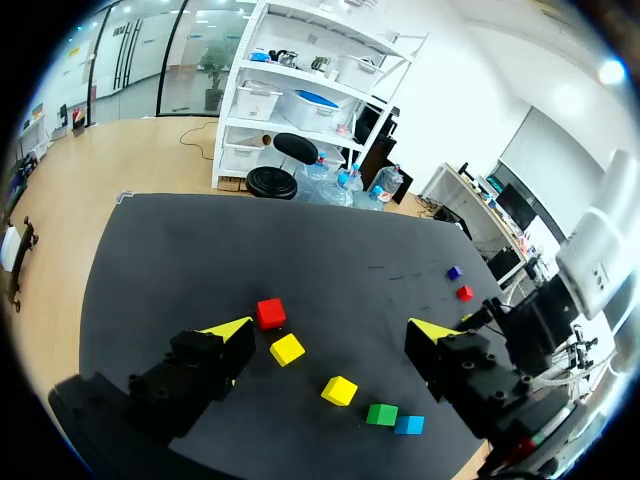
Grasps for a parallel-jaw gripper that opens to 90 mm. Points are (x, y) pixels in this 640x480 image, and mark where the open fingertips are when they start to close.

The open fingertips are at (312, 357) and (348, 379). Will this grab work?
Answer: No

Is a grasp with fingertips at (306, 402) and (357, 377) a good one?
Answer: Yes

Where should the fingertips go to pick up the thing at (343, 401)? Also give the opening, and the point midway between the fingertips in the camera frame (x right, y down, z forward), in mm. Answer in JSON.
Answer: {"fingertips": [[315, 382], [353, 400]], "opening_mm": 60, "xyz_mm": [7, 193, 225]}

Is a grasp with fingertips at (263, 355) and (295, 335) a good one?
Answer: Yes

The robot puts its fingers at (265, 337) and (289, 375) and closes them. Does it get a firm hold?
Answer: Yes

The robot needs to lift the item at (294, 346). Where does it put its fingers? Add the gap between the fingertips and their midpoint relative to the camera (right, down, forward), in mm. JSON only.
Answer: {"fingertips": [[268, 363], [300, 341]], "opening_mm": 55, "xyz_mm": [-57, 138, 240]}

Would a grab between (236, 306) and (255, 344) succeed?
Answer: No

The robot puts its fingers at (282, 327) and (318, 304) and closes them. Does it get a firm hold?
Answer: No

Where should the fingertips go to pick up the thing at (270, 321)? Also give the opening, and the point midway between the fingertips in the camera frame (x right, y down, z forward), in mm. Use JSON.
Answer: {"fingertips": [[250, 320], [286, 313]], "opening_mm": 53, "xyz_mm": [-82, 98, 264]}

